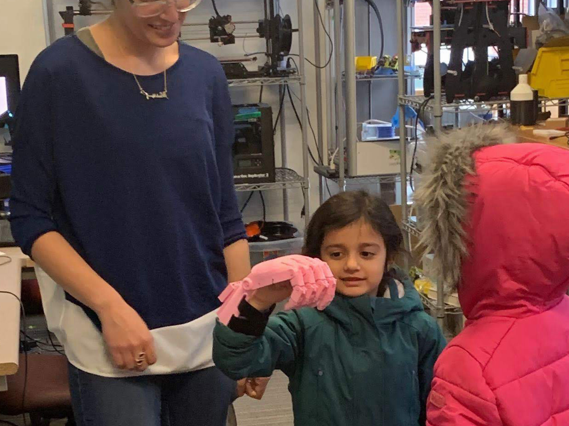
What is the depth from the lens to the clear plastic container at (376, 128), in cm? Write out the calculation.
Edge pixels: (361, 131), (394, 128)
Real size across the view ~ 16.3 cm
Size in pixels = sqrt((394 - 361)**2 + (131 - 128)**2) = 33 px
Focal length ~ 1110 px
Distance from the camera = focal length * real size / size in pixels = 1110 * 16.3 / 33 = 548.3 cm
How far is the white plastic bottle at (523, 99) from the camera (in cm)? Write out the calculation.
Edge pixels: (523, 73), (523, 126)
Real size across the view ~ 19.8 cm
Size in pixels = 126 - 73 = 53 px
Distance from the camera = focal length * real size / size in pixels = 1110 * 19.8 / 53 = 414.7 cm
